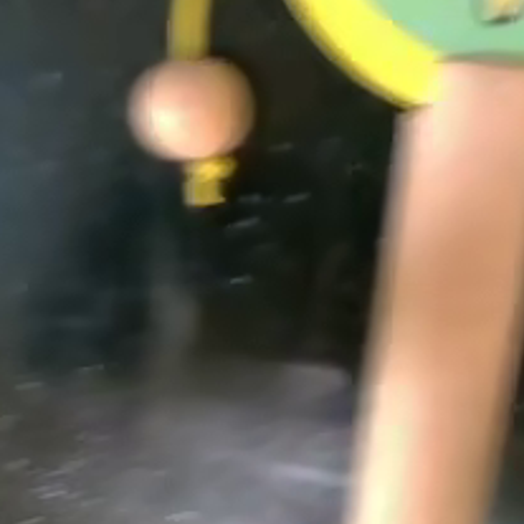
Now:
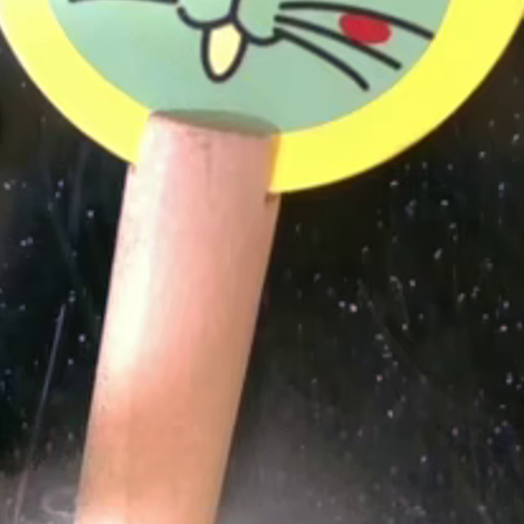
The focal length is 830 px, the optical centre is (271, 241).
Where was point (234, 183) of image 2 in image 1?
[514, 113]
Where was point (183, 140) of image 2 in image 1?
[469, 78]
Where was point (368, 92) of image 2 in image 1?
out of view
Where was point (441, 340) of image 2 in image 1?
out of view
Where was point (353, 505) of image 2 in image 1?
out of view
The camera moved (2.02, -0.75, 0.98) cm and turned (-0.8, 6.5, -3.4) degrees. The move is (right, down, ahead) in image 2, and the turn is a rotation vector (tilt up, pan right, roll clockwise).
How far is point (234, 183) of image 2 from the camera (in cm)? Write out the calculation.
In image 1: (514, 113)
Lens distortion: small
Without the rotation = (514, 113) rotated by (0.8, -6.5, 3.4) degrees = (422, 116)
Parallax in x = 422 - 234 = 188 px
Pixels from centre = 422 - 271 = 151 px
Depth = (focal length · move right - pixels from centre · move ahead) / parallax = (830 · 2.02 - 151 · 0.98) / 188 = (1676.6 - 147.98) / 188 = 1528.62 / 188 = 8.1 cm
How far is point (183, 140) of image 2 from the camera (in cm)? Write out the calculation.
In image 1: (469, 78)
Lens distortion: small
Without the rotation = (469, 78) rotated by (0.8, -6.5, 3.4) degrees = (382, 79)
Parallax in x = 382 - 183 = 199 px
Pixels from centre = 382 - 271 = 111 px
Depth = (focal length · move right - pixels from centre · move ahead) / parallax = (830 · 2.02 - 111 · 0.98) / 199 = (1676.6 - 108.78) / 199 = 1567.82 / 199 = 7.9 cm
